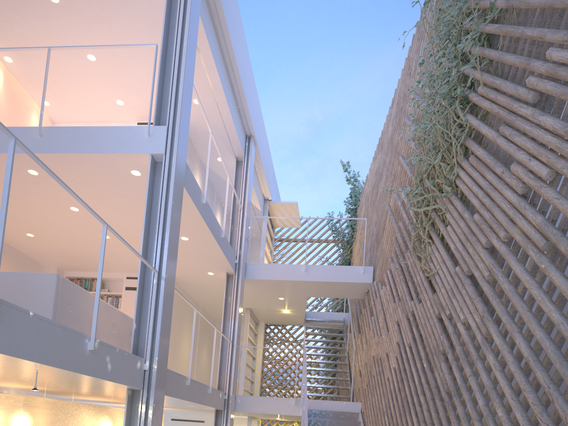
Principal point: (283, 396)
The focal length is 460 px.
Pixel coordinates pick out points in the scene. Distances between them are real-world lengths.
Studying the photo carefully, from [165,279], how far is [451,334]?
1.52m

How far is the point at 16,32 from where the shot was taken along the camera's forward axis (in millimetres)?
3223

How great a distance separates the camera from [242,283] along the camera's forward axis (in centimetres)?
442

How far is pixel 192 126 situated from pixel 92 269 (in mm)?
1669

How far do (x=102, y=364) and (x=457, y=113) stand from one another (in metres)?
2.04

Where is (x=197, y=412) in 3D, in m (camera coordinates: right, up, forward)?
(-1.02, -0.19, 5.38)

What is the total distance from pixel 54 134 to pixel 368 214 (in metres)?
3.36

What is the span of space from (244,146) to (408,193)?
8.03 ft

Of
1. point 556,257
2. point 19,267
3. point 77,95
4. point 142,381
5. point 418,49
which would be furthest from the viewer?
point 19,267

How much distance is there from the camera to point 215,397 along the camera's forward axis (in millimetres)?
3960

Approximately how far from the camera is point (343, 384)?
18.9 feet

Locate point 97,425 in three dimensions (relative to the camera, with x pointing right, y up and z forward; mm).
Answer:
(-1458, -224, 3566)

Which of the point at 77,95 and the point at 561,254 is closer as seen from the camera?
the point at 561,254

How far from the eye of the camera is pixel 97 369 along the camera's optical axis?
1981 mm

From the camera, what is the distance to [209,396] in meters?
3.78

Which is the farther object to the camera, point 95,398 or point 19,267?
point 19,267

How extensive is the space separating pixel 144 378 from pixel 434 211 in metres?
1.81

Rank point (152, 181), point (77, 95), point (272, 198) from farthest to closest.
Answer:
1. point (272, 198)
2. point (77, 95)
3. point (152, 181)

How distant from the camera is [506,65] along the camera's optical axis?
5.99ft

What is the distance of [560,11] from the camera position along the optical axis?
1.47 metres

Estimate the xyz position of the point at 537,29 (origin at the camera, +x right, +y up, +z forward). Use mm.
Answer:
(822, 1188, 1478)

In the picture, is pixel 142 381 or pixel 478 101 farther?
pixel 142 381

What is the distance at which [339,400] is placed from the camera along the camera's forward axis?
6.16 m
